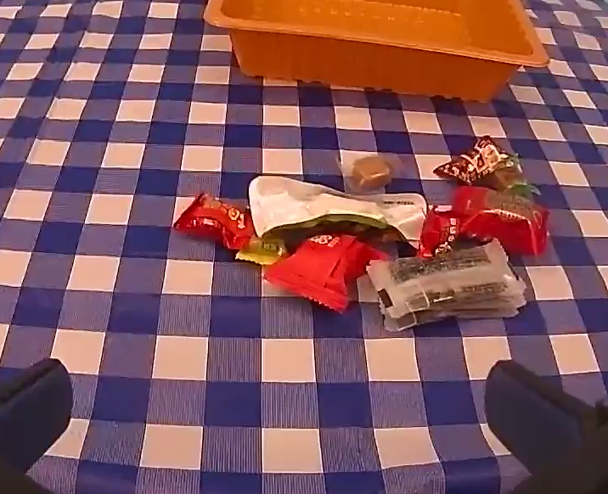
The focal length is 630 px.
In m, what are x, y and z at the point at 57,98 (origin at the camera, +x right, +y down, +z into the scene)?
(-0.200, -0.119, 0.477)

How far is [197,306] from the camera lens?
1.160ft

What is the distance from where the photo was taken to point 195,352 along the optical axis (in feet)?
1.091

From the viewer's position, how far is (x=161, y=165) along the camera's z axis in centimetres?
43.4

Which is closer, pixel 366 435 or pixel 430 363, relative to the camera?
pixel 366 435

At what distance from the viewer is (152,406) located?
307 millimetres

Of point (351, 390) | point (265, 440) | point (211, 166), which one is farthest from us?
point (211, 166)

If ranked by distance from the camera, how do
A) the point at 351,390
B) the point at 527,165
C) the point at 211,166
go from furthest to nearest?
the point at 527,165 > the point at 211,166 > the point at 351,390

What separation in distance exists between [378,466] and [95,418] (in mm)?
140

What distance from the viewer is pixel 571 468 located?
2.92 inches

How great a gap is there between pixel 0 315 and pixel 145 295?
0.284 ft

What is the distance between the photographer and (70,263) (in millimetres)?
365

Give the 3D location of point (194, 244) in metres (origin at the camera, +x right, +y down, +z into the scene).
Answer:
(-0.067, -0.001, 0.385)

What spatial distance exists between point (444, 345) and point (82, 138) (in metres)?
0.295

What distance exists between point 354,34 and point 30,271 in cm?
28.7

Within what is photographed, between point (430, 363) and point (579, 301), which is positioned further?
point (579, 301)

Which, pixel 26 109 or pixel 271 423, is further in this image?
pixel 26 109

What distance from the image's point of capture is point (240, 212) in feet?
1.270

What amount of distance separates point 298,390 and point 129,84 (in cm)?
30.5

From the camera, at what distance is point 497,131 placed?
1.637 ft

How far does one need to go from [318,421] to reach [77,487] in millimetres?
122

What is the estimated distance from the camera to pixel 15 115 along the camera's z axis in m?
0.458

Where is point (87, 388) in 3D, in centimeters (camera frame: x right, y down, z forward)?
(-11.1, 7.4, 31.0)
